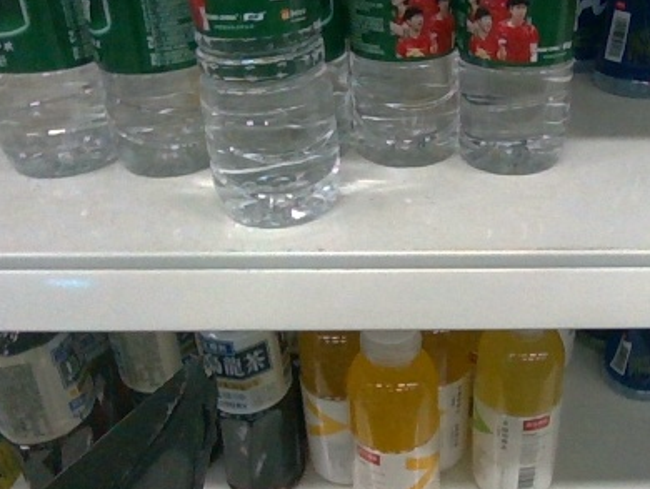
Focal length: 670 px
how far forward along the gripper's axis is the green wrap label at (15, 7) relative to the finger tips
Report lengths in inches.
10.1 in
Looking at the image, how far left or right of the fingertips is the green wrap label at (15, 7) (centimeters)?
left by 21.4 cm
